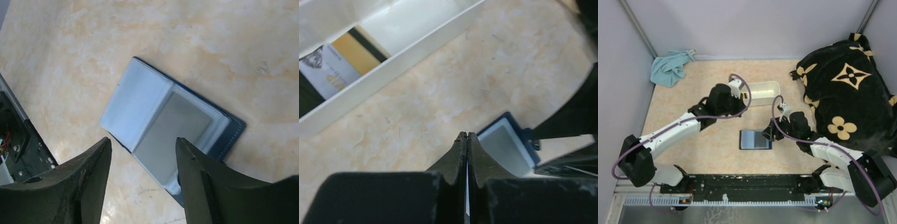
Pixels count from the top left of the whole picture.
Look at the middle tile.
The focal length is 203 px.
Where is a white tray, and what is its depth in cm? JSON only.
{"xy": [406, 58], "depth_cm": 25.2}
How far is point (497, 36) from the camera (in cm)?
35.0
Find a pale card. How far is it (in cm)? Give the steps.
Position in the image: (327, 71)
Edge pixels: (311, 84), (343, 57)
Apparent span = √((343 − 311)² + (84 − 57)²) = 42 px
Physical span ≈ 5.3 cm
Depth = focal length × physical span ÷ apparent span = 203 × 5.3 ÷ 42 = 25.6 cm
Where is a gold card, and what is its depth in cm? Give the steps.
Position in the image: (357, 51)
Edge pixels: (348, 61), (372, 38)
Apparent span = √((372 − 348)² + (61 − 38)²) = 33 px
Physical span ≈ 4.7 cm
Depth = focal length × physical span ÷ apparent span = 203 × 4.7 ÷ 33 = 28.9 cm
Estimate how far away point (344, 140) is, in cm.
27.1
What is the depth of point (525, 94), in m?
0.351
